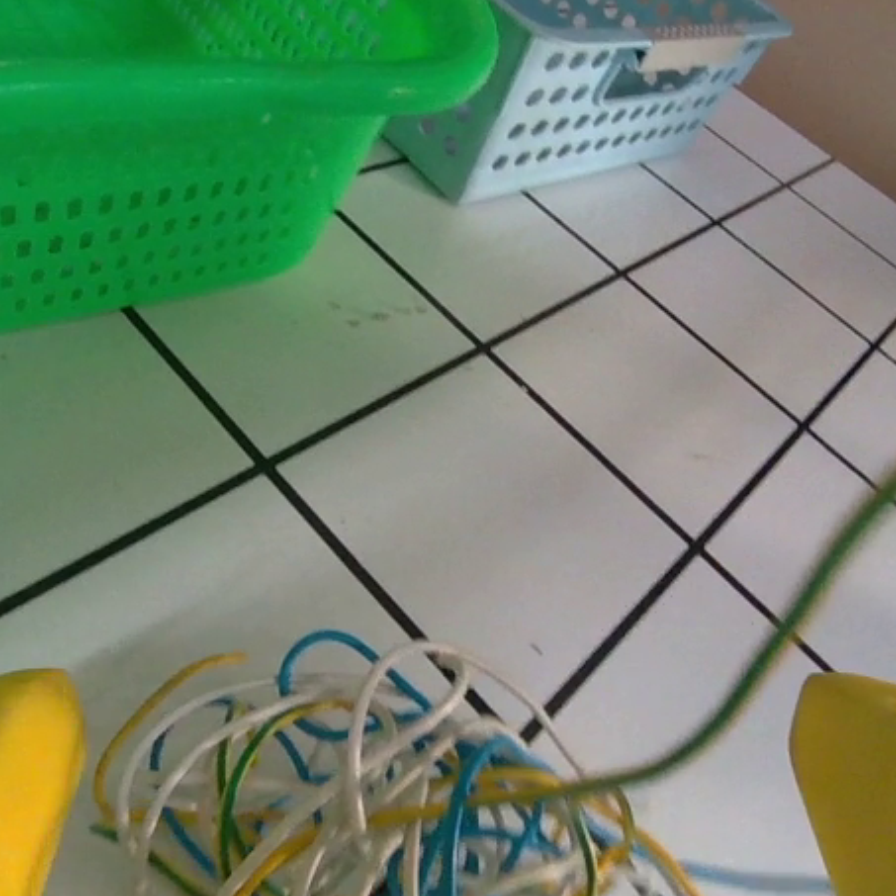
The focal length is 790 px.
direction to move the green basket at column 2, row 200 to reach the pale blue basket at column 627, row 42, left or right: right
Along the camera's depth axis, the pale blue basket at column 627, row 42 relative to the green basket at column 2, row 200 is farther.
